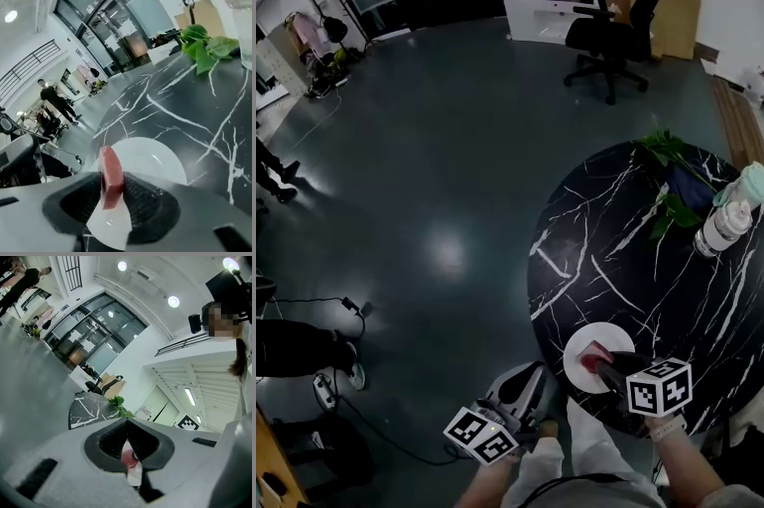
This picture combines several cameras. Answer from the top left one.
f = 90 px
Which is farther out, the spot at (139, 67) or the round white plate at (153, 153)?
the spot at (139, 67)

For this image, determine the depth of the spot at (94, 91).
13.2 feet

From the spot at (68, 85), how far is the round white plate at (153, 153)?
17.3 feet

Quick sanity check: the spot at (68, 85) more than 7.3 feet out from the camera? True or false?
true

